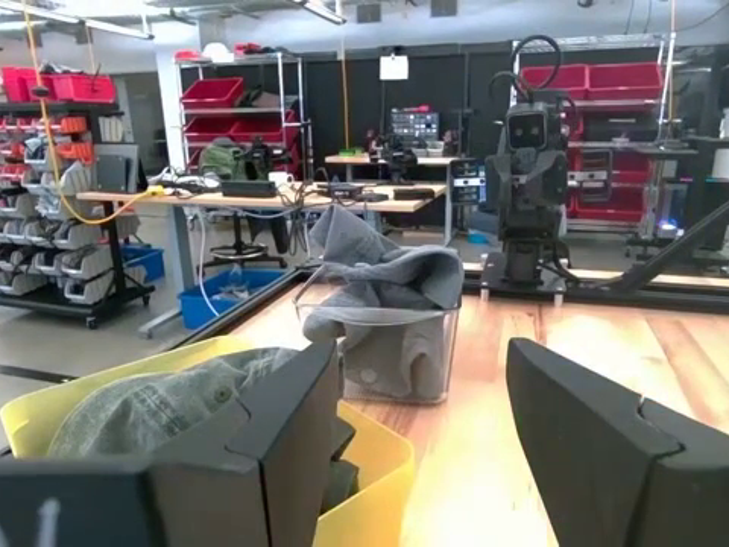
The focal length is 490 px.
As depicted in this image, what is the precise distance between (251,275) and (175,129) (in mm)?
2342

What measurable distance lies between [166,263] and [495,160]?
337.9 cm

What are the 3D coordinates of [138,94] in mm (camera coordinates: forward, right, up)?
(4915, -2224, 1761)

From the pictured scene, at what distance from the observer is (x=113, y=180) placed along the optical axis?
2.74 metres

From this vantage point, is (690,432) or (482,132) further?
(482,132)

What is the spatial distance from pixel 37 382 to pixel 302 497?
2.78m

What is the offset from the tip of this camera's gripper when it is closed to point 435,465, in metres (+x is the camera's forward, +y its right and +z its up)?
(0.281, 0.043, -0.134)

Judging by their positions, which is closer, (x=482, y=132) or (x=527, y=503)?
(x=527, y=503)

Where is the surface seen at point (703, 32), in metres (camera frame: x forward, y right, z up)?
(3.750, 2.668, 1.892)

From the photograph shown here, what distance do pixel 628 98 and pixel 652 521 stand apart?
14.535 feet

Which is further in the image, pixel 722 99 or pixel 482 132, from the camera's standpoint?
pixel 482 132

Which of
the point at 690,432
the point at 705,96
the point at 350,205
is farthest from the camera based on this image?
the point at 705,96

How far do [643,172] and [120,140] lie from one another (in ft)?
11.96

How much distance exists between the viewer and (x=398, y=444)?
310 millimetres

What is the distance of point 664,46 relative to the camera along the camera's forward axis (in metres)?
4.00

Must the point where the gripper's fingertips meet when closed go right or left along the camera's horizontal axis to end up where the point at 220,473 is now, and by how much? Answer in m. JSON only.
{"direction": "left", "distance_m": 0.029}

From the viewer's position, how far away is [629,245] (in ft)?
12.39

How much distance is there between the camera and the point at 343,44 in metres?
4.65

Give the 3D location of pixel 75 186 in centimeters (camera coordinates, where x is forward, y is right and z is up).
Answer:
(275.8, -159.9, 48.2)

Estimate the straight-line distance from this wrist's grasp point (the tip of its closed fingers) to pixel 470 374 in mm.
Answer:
440

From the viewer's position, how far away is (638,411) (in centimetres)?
6.8

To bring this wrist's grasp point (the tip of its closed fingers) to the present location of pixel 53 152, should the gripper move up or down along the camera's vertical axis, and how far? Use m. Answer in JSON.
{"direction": "up", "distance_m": 0.662}

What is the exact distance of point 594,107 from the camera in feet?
12.55

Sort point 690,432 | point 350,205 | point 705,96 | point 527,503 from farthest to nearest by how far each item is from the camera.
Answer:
point 705,96 → point 350,205 → point 527,503 → point 690,432

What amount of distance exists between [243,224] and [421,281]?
334.2 centimetres

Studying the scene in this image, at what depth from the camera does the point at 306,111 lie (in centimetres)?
471.4

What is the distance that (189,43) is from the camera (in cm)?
486.2
